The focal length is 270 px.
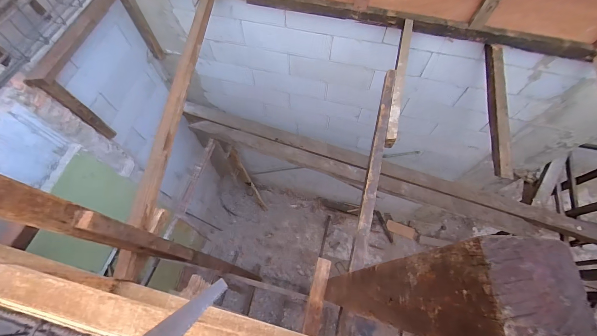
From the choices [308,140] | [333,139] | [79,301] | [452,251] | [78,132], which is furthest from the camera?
[333,139]

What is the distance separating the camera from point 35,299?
524 mm

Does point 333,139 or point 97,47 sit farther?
point 333,139

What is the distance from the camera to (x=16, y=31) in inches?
47.91

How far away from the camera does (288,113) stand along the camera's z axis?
7.795ft

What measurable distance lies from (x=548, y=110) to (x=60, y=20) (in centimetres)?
271.3

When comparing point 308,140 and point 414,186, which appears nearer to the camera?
point 414,186

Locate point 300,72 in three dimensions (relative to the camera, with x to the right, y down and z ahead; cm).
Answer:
(1.2, -67.7, 194.0)

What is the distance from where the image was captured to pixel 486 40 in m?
1.36

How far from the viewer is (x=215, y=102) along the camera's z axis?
240.4cm

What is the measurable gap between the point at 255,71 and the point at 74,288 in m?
1.80

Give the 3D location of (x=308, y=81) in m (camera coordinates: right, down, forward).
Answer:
(0.072, -0.634, 1.988)

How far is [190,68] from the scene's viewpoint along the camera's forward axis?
4.037ft

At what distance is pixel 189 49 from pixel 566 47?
1802 mm

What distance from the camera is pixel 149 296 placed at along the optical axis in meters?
0.86

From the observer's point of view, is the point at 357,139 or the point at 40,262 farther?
the point at 357,139

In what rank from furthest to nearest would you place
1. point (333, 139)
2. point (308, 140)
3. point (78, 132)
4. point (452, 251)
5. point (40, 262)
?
point (333, 139)
point (308, 140)
point (78, 132)
point (40, 262)
point (452, 251)

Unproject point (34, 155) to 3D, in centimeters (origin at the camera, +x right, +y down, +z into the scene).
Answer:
(-127.0, -6.3, 130.8)

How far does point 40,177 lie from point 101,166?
380mm

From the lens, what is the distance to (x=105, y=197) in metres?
1.82

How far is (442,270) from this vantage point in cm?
20.3

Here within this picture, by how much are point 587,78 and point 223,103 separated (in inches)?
93.01

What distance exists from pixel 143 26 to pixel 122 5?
0.17 meters
